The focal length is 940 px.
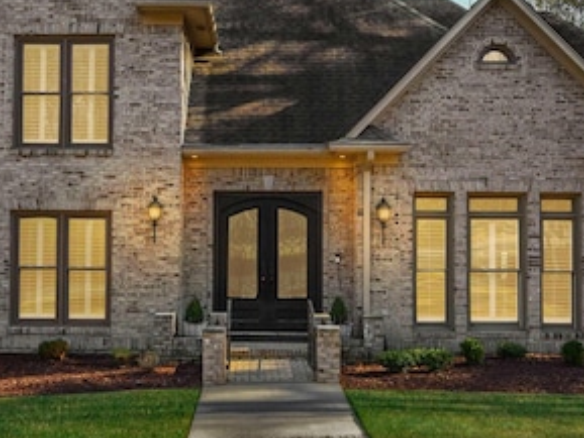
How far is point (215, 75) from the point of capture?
19.6 metres

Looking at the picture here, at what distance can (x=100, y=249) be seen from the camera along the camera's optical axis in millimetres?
17180

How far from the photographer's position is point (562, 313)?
1771 centimetres

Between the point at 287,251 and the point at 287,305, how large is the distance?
1.05 m

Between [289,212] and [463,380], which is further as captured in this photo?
[289,212]

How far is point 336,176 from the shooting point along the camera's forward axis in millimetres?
18077

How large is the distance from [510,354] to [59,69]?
374 inches

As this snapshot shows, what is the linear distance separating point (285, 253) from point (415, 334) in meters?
2.90

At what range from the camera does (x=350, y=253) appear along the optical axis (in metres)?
18.1

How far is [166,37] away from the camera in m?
16.7

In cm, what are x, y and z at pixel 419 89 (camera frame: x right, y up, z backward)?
(230, 236, -1711)

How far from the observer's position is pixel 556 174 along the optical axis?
56.9 ft

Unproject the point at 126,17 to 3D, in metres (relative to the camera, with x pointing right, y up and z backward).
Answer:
(-3.01, 3.67, -16.70)

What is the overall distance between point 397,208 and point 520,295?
2.79 m

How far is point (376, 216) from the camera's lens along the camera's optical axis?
17.1 meters

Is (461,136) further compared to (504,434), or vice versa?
(461,136)

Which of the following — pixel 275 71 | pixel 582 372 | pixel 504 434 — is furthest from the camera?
pixel 275 71

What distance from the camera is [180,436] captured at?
1086cm

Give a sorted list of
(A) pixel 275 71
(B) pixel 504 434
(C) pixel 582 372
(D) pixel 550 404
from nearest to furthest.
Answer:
(B) pixel 504 434, (D) pixel 550 404, (C) pixel 582 372, (A) pixel 275 71

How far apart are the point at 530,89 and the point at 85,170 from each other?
8193mm

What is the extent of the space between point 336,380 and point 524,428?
3.69 meters

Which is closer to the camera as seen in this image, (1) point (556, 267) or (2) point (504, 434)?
(2) point (504, 434)

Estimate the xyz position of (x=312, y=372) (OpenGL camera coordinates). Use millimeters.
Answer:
(305, -2414, -15124)
